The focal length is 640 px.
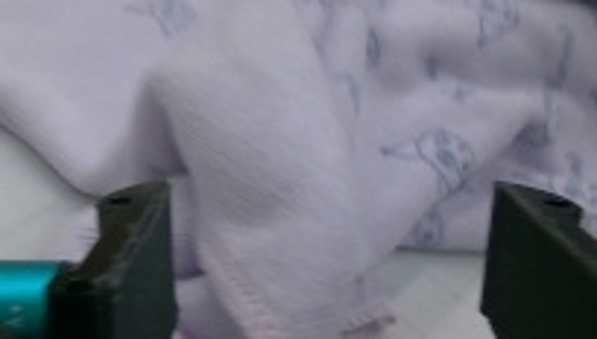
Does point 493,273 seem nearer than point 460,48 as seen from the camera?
Yes

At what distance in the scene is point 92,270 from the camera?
0.225ft

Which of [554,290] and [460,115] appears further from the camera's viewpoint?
[460,115]

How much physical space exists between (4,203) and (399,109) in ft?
0.414

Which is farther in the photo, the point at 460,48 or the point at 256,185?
the point at 460,48

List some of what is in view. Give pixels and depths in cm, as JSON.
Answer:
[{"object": "lilac cloth", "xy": [469, 68], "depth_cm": 22.2}]

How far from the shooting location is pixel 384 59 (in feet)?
0.702

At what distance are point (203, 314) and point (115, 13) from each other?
0.171 meters

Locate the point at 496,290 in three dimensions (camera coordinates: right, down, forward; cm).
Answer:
(3.2, 2.0, 10.5)

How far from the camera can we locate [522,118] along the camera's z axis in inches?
8.49

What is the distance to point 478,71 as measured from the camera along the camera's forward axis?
223 millimetres

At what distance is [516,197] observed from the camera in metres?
0.099

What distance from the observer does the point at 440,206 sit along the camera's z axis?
0.200 metres

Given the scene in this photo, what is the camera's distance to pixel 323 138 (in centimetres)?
12.1

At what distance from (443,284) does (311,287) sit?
10.2 cm

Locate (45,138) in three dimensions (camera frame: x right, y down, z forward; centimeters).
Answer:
(-8.0, -1.0, 19.8)

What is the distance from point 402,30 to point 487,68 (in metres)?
0.033

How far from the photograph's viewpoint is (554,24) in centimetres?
22.8
